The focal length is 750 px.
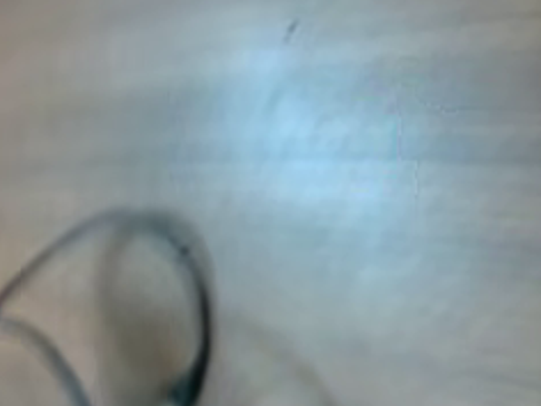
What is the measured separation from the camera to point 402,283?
37.1 cm

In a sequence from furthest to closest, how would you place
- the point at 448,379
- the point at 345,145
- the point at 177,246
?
the point at 177,246 → the point at 345,145 → the point at 448,379

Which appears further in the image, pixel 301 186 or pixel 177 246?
pixel 177 246

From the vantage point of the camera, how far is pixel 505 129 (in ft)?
1.09

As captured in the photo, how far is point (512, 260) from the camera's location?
0.33 m

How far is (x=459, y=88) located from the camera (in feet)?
1.14

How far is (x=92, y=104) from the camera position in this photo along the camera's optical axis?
0.52 meters

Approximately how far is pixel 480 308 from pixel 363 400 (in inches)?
3.32

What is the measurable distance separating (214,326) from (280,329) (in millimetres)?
52

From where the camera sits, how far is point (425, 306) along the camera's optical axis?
1.191 feet

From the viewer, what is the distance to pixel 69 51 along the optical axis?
0.54 meters

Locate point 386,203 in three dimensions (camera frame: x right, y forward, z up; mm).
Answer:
(59, 375, 0)

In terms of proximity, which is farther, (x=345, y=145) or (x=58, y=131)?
(x=58, y=131)

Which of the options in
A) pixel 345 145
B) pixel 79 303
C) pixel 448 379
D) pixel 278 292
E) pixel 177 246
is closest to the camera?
pixel 448 379

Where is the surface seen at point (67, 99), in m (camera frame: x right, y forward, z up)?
(-0.145, 0.541, 0.075)

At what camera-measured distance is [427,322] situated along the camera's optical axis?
0.36 m

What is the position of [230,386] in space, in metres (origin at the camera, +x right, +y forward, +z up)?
(-0.023, 0.448, -0.108)

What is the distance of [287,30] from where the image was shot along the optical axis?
16.20 inches

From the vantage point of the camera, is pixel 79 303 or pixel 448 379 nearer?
pixel 448 379

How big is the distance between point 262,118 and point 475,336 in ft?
0.55

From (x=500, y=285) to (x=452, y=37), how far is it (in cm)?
11.8

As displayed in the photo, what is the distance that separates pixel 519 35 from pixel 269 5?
149 millimetres

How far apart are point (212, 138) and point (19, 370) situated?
0.27 meters
